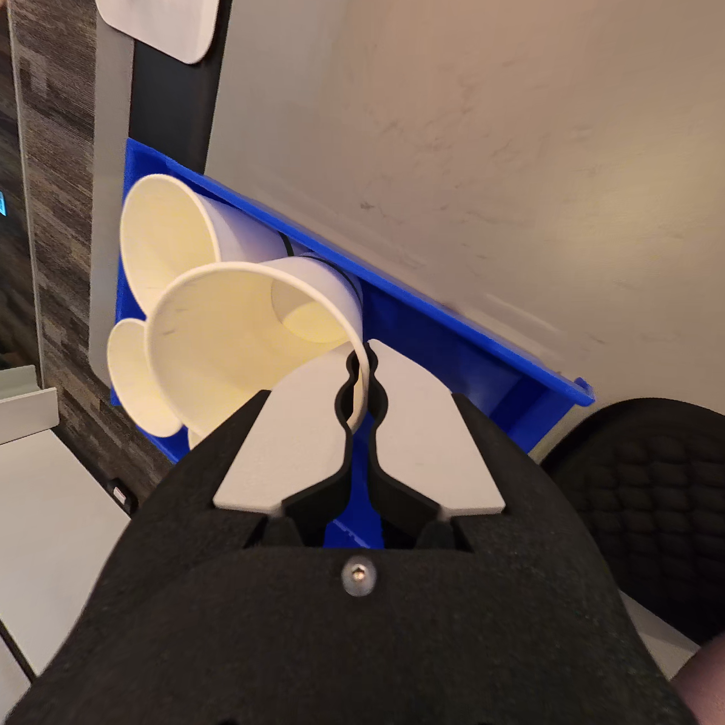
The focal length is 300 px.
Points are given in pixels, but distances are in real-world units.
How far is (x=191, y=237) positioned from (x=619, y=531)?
1.053 ft

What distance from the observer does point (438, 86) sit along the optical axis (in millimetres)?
193

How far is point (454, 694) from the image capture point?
1.51 inches

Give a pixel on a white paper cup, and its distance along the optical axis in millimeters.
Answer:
[235, 333], 156 millimeters

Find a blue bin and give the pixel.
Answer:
[451,337]

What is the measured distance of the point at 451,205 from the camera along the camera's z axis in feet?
0.68

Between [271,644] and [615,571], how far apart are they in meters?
0.26

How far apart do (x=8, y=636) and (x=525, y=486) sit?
2.90 metres

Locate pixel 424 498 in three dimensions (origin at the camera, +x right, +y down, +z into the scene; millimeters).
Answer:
(13, 29, 65)

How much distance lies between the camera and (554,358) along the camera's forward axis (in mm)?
202

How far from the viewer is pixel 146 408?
23.6 centimetres

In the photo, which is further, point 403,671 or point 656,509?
point 656,509

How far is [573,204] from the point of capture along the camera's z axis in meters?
0.18

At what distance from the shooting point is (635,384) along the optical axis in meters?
0.19

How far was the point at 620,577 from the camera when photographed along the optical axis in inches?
7.84

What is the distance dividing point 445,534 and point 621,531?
0.21m

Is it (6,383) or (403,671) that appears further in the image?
(6,383)

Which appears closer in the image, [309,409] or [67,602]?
[309,409]

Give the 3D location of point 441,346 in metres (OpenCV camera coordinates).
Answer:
(0.061, -0.012, 0.232)
